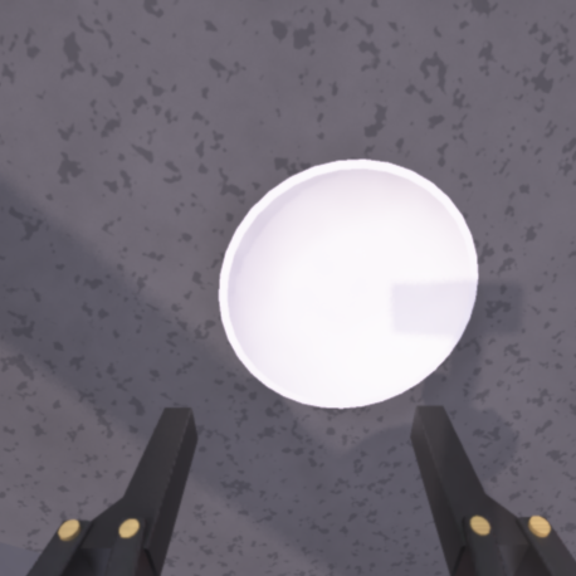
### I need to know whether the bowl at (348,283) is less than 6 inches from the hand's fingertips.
yep

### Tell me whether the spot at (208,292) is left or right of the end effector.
left

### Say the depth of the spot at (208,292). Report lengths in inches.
7.6

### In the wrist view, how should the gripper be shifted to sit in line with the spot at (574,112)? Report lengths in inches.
4.7 right / 3.6 up

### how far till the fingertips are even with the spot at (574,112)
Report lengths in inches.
3.8

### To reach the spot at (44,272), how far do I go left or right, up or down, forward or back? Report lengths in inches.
4.5 left / 1.2 up / 2.4 forward

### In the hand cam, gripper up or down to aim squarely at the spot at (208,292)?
up

